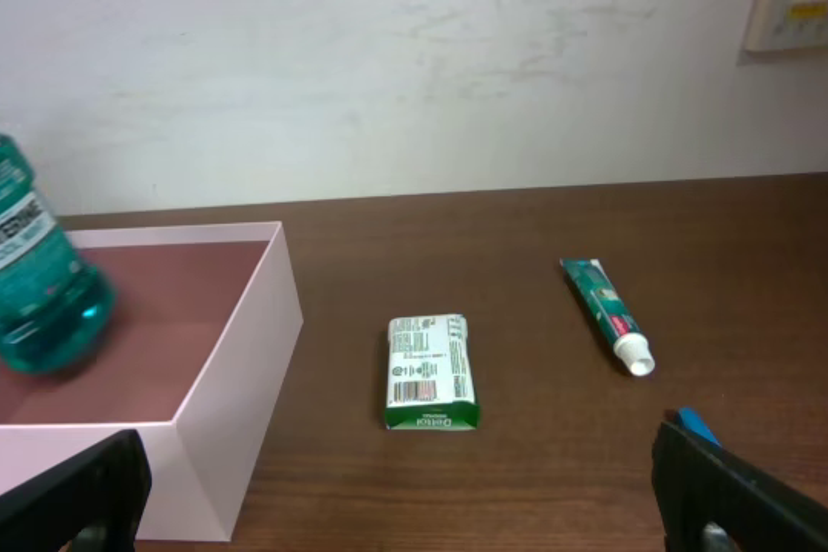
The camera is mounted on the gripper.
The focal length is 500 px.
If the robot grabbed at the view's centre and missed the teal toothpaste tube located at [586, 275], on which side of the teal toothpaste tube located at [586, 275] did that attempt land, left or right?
left
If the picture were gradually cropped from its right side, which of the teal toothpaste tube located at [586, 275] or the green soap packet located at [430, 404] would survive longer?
the green soap packet
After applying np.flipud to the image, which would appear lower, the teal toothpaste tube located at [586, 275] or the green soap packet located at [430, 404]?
the teal toothpaste tube
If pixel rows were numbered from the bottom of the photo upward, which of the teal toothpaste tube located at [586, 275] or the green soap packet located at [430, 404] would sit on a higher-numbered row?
the teal toothpaste tube
